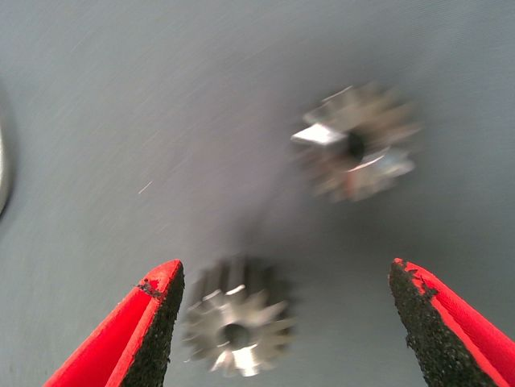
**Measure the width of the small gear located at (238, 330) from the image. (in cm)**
5 centimetres.

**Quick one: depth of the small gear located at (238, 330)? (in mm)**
144 millimetres.

